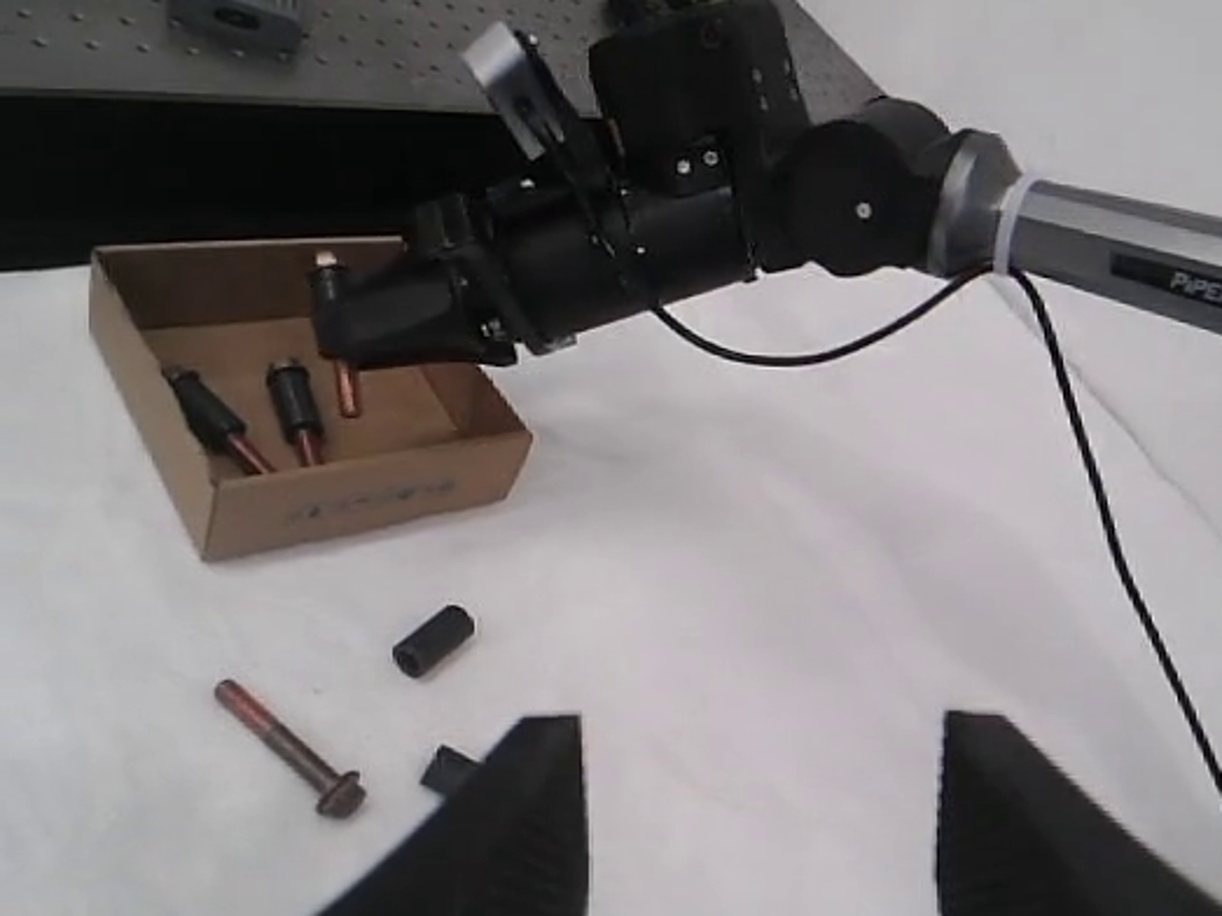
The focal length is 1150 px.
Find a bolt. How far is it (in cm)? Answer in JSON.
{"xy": [339, 788], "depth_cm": 45.3}
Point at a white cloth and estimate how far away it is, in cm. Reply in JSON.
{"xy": [755, 571], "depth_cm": 65.5}
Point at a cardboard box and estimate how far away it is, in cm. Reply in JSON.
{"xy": [412, 454], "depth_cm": 52.9}
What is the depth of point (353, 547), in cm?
54.7
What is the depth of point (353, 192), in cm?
72.4
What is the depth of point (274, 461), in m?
0.555
